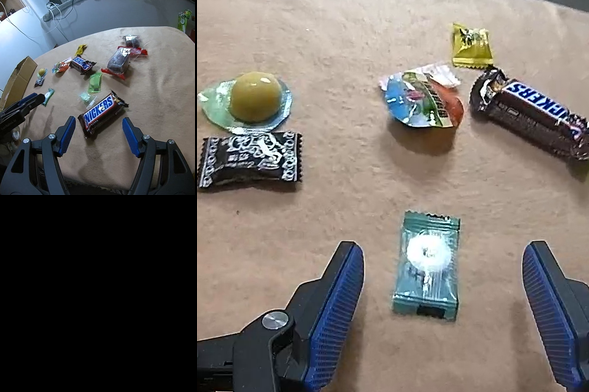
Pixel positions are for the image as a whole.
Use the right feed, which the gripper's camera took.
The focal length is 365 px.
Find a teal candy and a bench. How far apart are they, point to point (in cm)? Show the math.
Teal candy: at (428, 264), depth ≈ 14.1 cm
Bench: at (344, 29), depth ≈ 23.0 cm
Difference in the image plane ≈ 14.3 cm
Depth difference = 23.0 − 14.1 = 8.9 cm
Total distance = √(difference in the image plane² + depth difference²) = √(14.3² + 8.9²) = 16.8 cm
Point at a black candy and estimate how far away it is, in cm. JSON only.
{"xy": [251, 162], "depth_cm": 14.0}
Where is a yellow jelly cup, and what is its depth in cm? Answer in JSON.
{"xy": [251, 98], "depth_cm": 15.8}
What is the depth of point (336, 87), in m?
0.194
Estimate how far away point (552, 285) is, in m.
0.091
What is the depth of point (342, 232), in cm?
14.2
